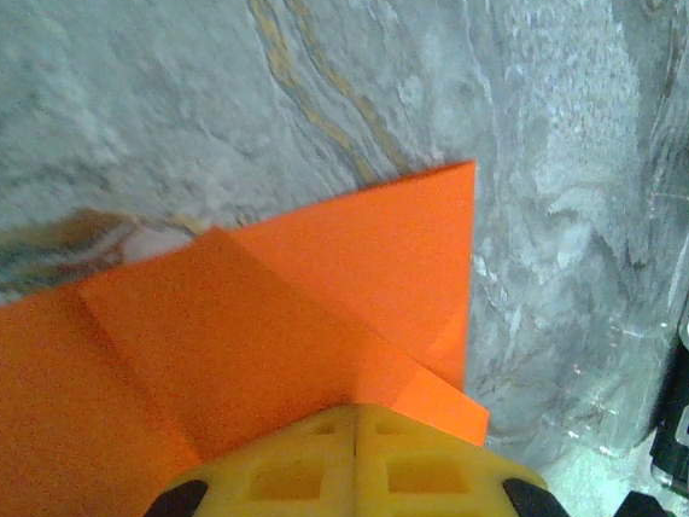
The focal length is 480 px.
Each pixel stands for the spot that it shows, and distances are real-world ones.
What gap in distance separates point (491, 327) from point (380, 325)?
4.7 centimetres

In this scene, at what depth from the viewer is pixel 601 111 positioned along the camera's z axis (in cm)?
14.1

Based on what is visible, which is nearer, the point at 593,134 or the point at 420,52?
the point at 420,52

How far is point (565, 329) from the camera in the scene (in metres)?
0.167

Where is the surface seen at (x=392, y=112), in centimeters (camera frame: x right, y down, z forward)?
(0.8, -2.5, 8.1)

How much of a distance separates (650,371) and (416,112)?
0.286 m

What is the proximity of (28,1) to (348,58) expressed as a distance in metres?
0.042

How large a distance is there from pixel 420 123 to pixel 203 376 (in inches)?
2.25

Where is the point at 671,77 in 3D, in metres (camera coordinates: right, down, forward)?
(0.124, -0.069, 0.177)

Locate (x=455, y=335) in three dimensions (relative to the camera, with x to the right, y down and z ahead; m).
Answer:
(0.027, 0.018, 0.114)

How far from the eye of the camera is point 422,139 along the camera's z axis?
88 mm

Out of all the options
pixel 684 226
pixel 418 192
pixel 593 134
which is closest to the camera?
pixel 418 192

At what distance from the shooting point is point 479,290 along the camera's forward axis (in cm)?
11.8

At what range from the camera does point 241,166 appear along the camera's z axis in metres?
0.064

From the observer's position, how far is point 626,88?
0.150 metres

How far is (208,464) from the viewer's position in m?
0.068

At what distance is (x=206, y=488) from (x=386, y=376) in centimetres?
4.5

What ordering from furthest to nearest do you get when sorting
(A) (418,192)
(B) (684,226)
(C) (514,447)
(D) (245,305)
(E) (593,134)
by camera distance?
(B) (684,226) → (C) (514,447) → (E) (593,134) → (A) (418,192) → (D) (245,305)

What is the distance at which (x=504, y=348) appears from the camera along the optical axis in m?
0.137

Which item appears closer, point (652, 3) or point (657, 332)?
point (652, 3)

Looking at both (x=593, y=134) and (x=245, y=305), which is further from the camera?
(x=593, y=134)

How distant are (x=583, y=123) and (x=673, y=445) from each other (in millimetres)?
289

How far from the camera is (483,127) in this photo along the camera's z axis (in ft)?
0.330
